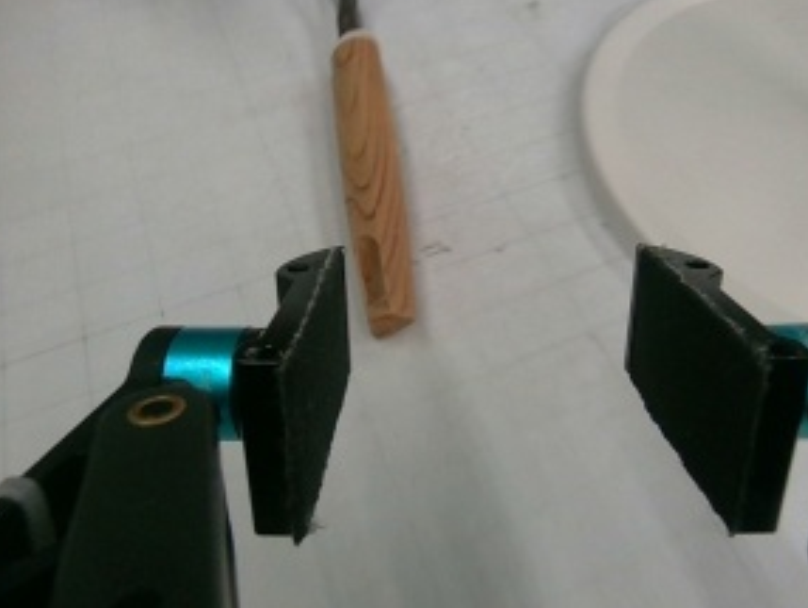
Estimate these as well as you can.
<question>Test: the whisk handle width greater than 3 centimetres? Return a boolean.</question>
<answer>False</answer>
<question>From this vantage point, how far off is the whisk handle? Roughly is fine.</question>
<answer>Approximately 21 centimetres</answer>
